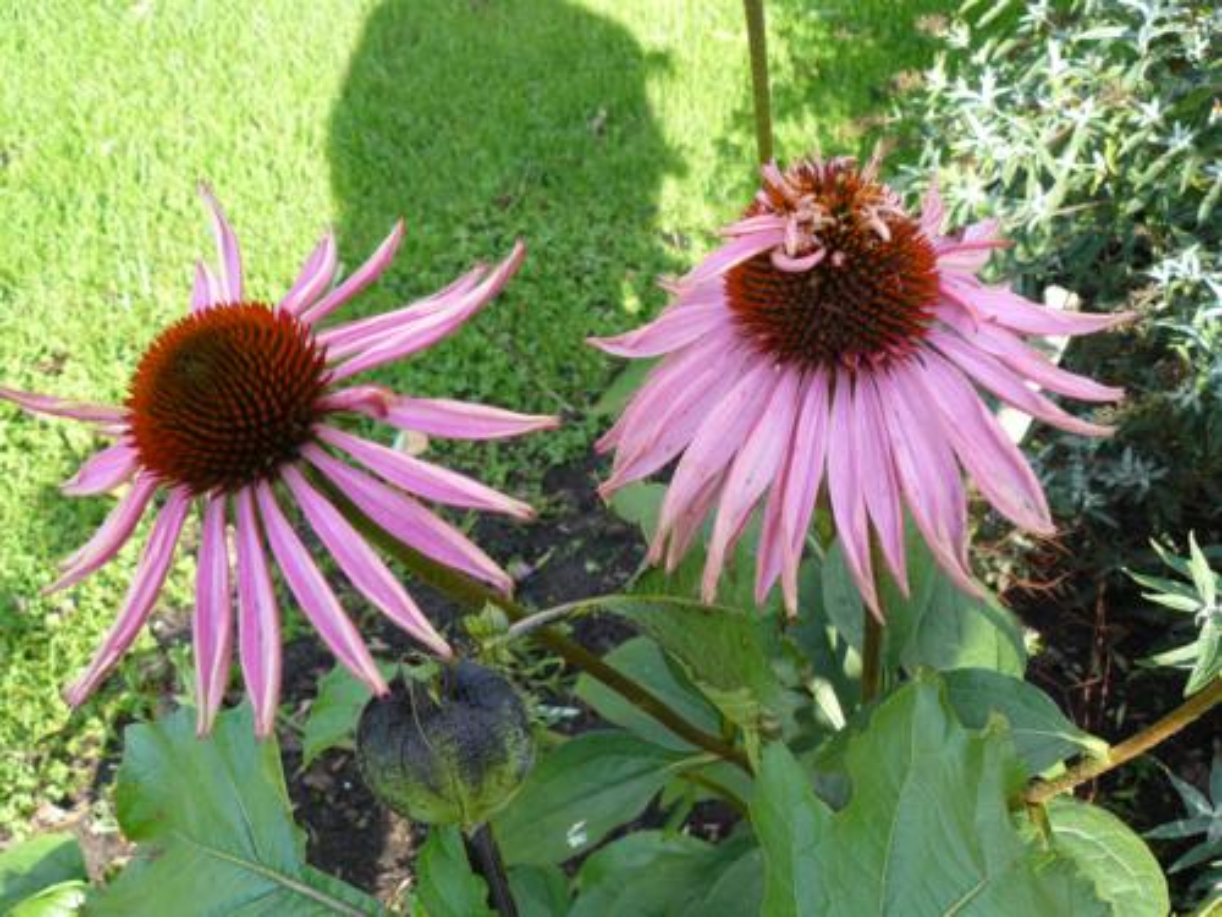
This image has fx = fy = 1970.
- the pink coneflower seen at (839,380)_width: 10cm
- nearer to lens (the green leaf seen at (927,617) / the green seed pod seen at (446,747)): the green seed pod
- the drooping pink petal seen at (257,619) span: 4cm
- the green seed pod seen at (446,747) grasp width: 3cm
